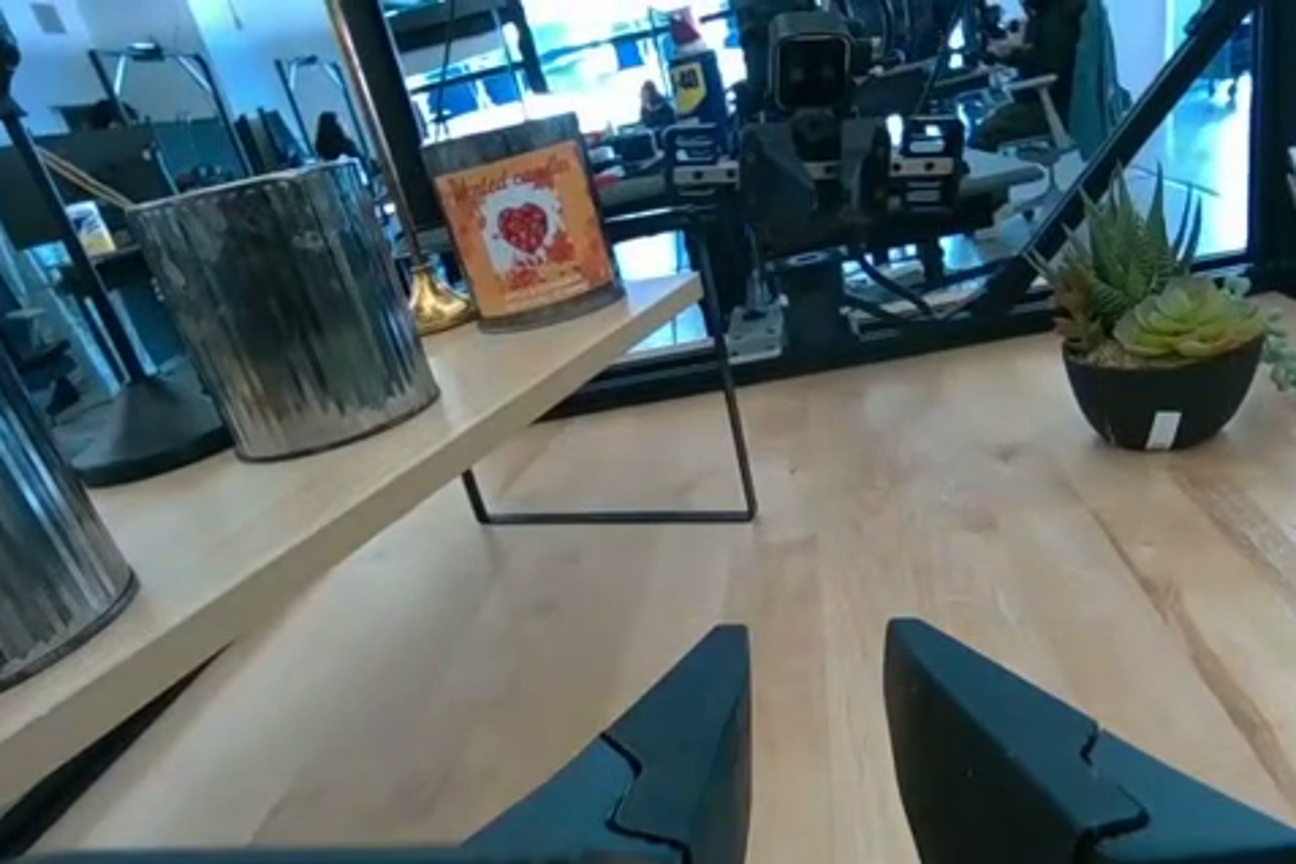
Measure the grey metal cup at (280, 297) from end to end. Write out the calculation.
Physical size ≈ 8.4 cm
Opposite edges: (241, 183), (330, 443)
Size in pixels = √((330 − 241)² + (443 − 183)²) = 275 px
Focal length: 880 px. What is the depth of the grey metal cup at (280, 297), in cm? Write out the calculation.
Distance = focal length × physical size ÷ size in pixels = 880 × 8.4 ÷ 275 = 26.9 cm
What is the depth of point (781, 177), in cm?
51.4
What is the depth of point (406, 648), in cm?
46.7
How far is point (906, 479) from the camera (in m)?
0.522
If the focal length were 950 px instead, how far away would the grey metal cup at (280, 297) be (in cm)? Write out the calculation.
Distance = focal length × physical size ÷ size in pixels = 950 × 8.4 ÷ 275 = 29.0 cm
